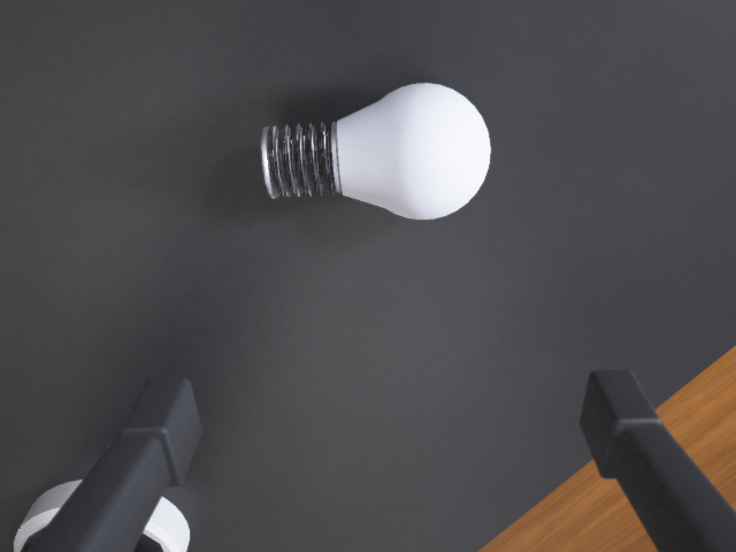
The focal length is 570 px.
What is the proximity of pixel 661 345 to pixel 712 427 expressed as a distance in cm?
123.0

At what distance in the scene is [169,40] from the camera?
0.206 meters

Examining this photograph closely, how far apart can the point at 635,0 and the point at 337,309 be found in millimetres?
171

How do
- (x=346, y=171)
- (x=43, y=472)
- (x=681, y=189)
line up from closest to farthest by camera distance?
(x=346, y=171)
(x=681, y=189)
(x=43, y=472)

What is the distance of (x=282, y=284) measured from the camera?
258mm

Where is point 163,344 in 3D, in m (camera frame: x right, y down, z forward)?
(-0.096, 0.032, 0.274)

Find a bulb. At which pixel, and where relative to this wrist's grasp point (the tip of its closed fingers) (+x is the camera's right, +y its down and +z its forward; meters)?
(386,154), offset (0.002, -0.064, 0.070)

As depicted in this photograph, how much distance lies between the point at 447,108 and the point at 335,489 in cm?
23.3

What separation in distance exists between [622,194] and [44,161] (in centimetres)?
23.4

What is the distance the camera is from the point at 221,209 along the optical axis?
0.239m

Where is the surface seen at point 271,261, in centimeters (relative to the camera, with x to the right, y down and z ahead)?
(-4.2, -0.6, 25.2)

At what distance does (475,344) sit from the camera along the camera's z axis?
0.278 metres

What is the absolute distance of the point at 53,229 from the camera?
0.795 feet

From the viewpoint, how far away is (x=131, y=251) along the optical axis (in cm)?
24.8

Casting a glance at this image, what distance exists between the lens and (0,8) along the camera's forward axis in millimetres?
200

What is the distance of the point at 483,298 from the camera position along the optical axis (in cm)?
26.4

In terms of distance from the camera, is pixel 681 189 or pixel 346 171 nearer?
pixel 346 171
